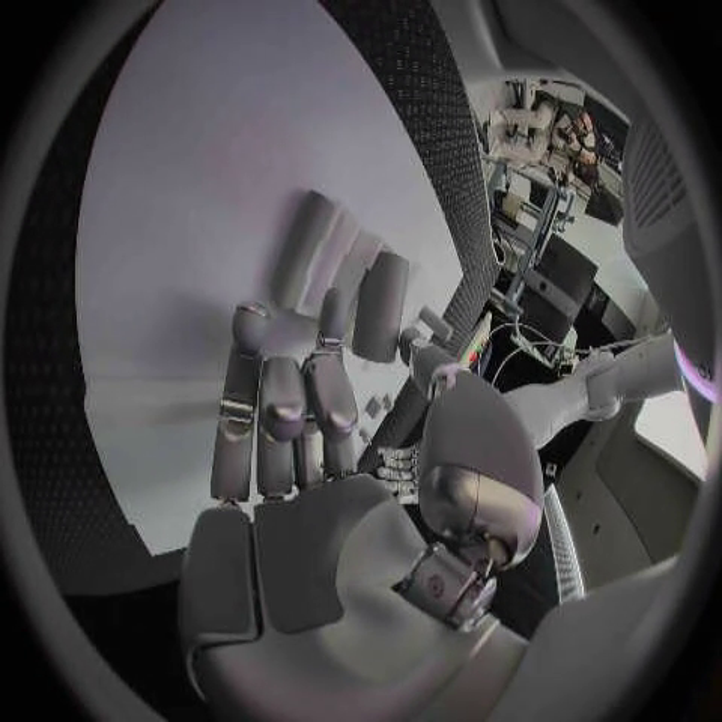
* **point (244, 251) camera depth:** 8.8 cm
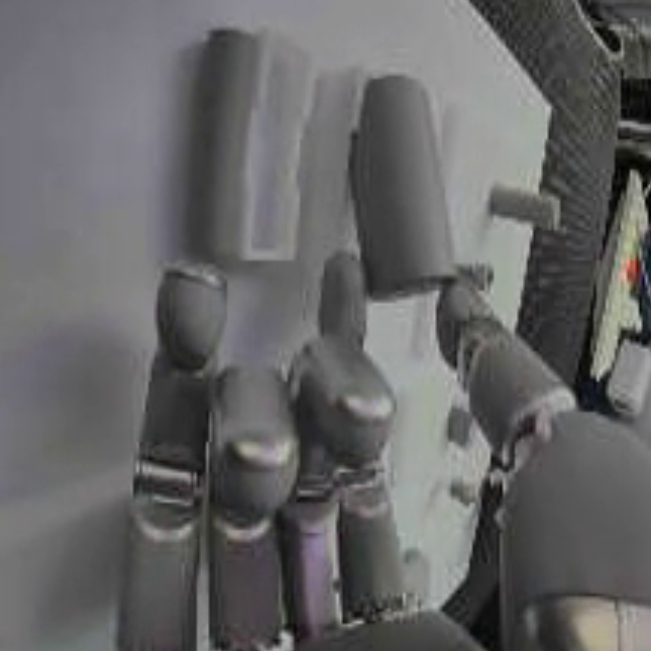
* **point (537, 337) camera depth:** 36.3 cm
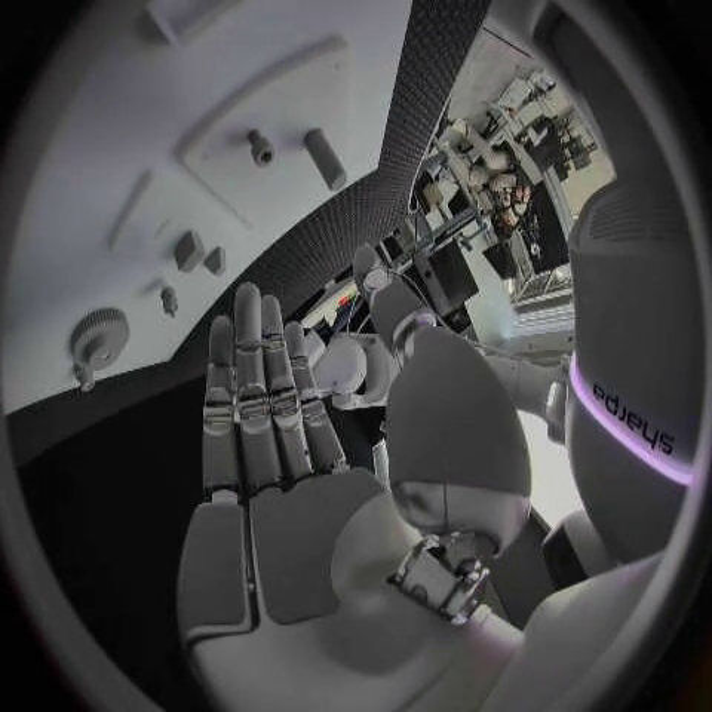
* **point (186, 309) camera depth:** 19.1 cm
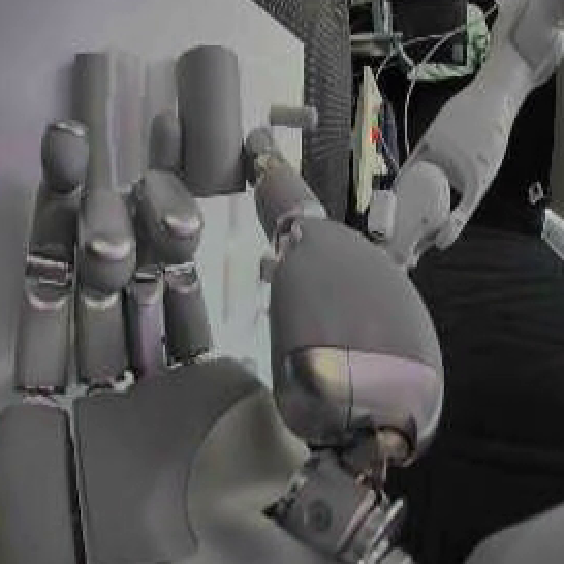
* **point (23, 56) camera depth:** 6.0 cm
